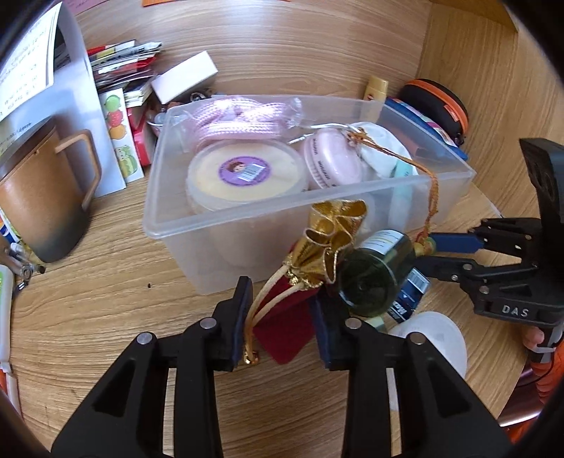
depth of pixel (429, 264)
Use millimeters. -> 139 mm.
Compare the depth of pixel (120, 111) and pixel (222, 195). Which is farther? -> Pixel (120, 111).
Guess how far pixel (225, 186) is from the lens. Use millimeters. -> 105 mm.
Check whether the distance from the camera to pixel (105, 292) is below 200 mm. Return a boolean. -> True
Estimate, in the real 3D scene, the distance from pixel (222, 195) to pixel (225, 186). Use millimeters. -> 7 mm.
